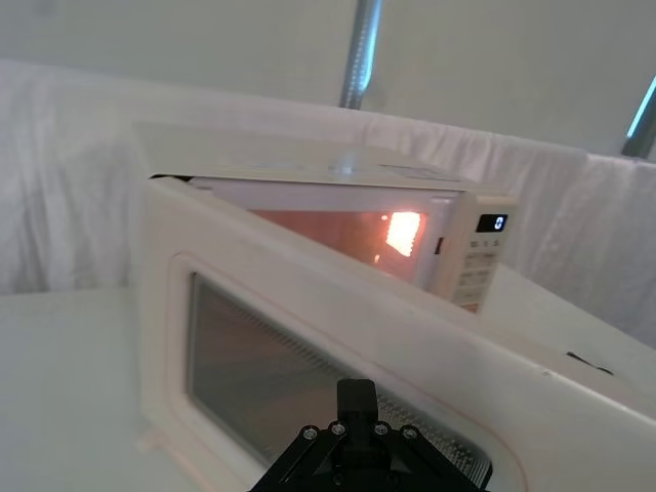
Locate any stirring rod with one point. I don't see any stirring rod in this image.
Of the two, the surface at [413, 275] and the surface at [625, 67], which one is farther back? the surface at [625, 67]
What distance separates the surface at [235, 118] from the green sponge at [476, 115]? I can't answer that: there isn't a green sponge in the photo.
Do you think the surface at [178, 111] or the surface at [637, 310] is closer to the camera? the surface at [178, 111]
